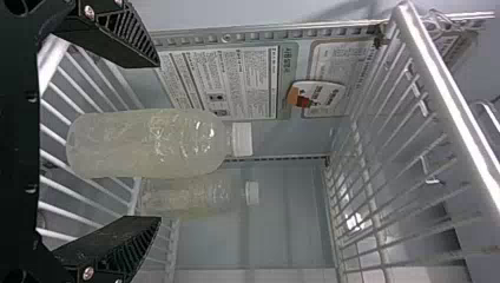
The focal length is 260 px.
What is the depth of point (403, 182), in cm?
46.7
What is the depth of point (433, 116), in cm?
16.2
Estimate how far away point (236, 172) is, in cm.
50.8
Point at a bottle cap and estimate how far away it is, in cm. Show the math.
Position in the image: (242, 127)
Edge pixels: (240, 122), (242, 155)
Size in pixels = sqrt((242 - 240)^2 + (155 - 122)^2) = 33 px
Real size ≈ 3.0 cm
Depth = focal length * real size / size in pixels = 260 * 3.0 / 33 = 23.6 cm
